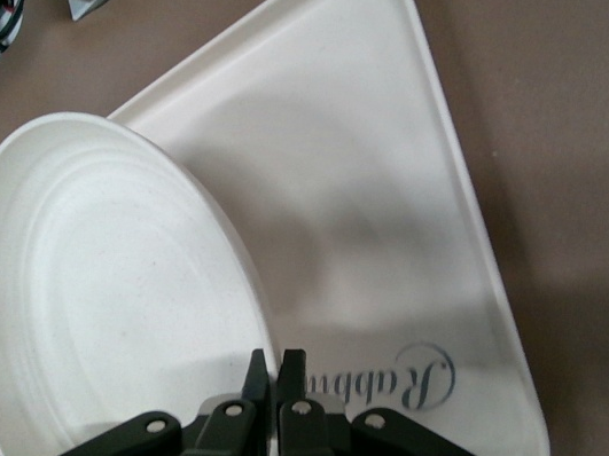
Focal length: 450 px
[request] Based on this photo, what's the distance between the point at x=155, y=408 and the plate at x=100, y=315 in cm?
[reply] 5.3 centimeters.
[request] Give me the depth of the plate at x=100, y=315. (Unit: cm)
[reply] 22.2 centimeters.
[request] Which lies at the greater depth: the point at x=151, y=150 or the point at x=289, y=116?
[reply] The point at x=289, y=116.
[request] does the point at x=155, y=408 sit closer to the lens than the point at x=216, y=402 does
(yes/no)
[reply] No.
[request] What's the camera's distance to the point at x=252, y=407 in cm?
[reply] 12.1 centimeters.
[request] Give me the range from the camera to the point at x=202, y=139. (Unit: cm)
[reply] 23.5 centimeters.
